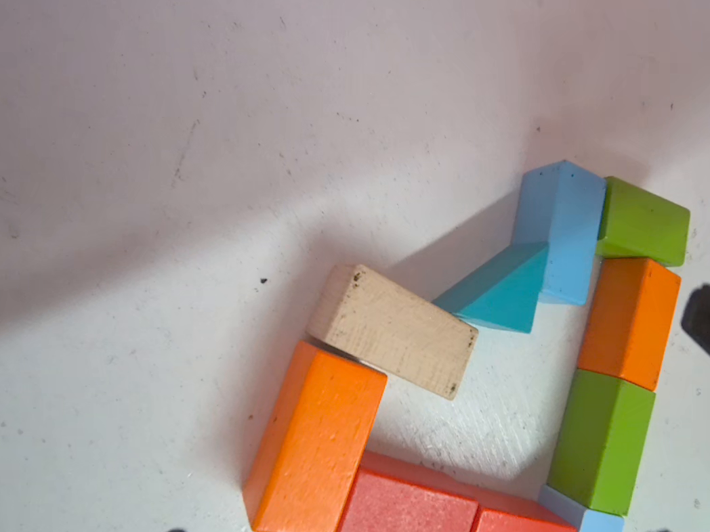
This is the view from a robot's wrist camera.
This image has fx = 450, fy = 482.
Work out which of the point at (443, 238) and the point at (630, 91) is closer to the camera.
the point at (443, 238)

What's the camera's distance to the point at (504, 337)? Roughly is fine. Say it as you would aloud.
nine inches

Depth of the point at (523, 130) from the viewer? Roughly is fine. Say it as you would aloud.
nine inches

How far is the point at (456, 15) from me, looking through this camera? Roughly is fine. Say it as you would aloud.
eight inches

